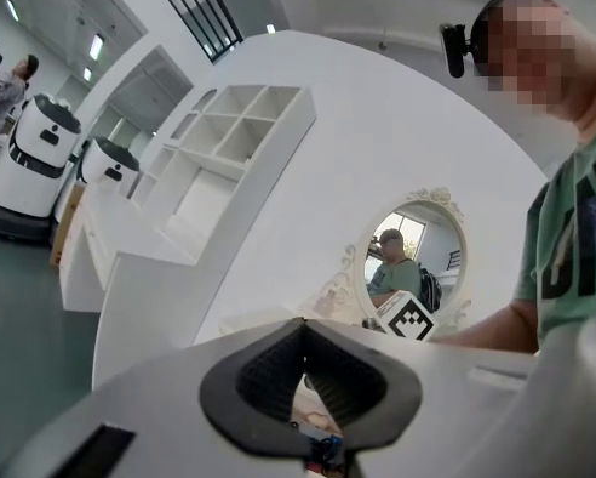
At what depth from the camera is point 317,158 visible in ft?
3.40

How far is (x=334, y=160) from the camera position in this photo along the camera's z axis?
100.1 centimetres

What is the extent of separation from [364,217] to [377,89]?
1054 mm

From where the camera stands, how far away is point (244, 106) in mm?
1236

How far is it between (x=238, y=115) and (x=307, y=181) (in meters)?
0.61

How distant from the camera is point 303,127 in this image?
1.06 m

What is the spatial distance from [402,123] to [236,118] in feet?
3.45

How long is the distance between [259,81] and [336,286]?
1.96 metres

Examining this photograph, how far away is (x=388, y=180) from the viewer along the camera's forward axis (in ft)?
2.90

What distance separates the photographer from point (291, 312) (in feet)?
2.82

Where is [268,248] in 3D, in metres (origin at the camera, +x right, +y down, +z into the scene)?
(-0.161, 0.050, 0.986)

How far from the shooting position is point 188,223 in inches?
47.39

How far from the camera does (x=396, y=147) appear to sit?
91.2 centimetres

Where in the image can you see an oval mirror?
(413, 261)

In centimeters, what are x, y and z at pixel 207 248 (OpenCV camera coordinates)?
(-42.6, 4.6, 81.3)

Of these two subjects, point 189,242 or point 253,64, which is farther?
point 253,64

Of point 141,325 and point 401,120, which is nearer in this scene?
point 141,325

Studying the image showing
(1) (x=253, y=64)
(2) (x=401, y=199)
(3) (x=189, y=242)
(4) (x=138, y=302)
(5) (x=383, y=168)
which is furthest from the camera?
(1) (x=253, y=64)
